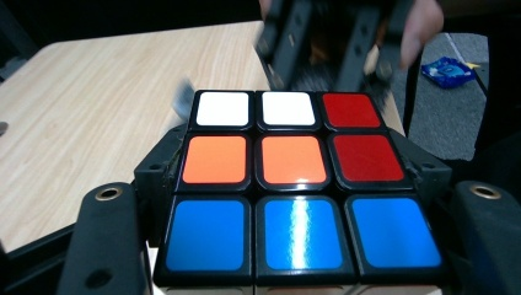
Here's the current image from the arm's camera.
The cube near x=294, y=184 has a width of 1.9 cm.
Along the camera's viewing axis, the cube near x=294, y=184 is 7.2 cm out.
